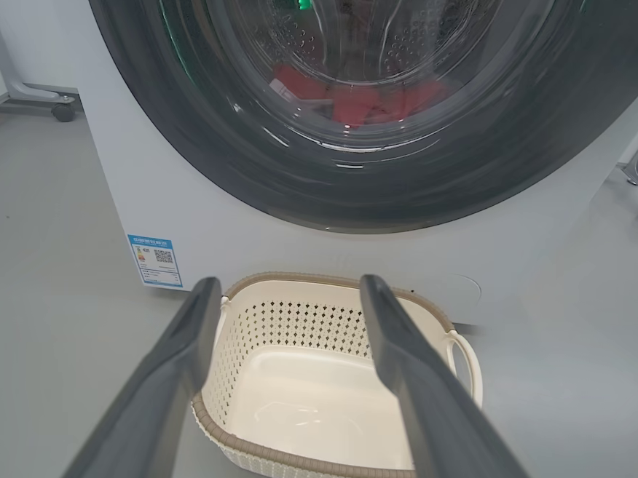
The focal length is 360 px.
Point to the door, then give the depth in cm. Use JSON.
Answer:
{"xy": [146, 100], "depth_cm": 29.2}

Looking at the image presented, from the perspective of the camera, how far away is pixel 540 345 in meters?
0.58

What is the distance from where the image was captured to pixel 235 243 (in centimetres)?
45.5

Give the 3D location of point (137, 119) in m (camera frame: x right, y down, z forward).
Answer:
(-0.183, -0.121, 0.342)

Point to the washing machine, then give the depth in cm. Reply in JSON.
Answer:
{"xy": [226, 239], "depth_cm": 45.0}

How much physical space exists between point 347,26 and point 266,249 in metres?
0.27

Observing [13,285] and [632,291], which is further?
[632,291]

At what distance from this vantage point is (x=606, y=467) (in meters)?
0.46

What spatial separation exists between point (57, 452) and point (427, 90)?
548mm

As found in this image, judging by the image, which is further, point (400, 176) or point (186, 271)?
point (186, 271)

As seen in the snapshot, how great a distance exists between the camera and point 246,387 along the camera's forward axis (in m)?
0.46

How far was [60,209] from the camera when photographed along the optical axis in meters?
0.64

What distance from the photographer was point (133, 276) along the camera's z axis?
559 millimetres

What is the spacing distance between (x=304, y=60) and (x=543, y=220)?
1.001ft

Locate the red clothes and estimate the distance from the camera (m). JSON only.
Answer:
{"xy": [371, 103], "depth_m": 0.360}

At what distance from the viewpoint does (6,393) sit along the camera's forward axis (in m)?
0.40

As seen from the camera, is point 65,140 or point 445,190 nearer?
point 445,190

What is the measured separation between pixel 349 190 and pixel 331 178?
0.02 m

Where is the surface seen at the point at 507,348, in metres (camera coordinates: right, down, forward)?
(0.281, 0.163, 0.565)

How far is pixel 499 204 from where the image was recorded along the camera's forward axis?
39.2 centimetres
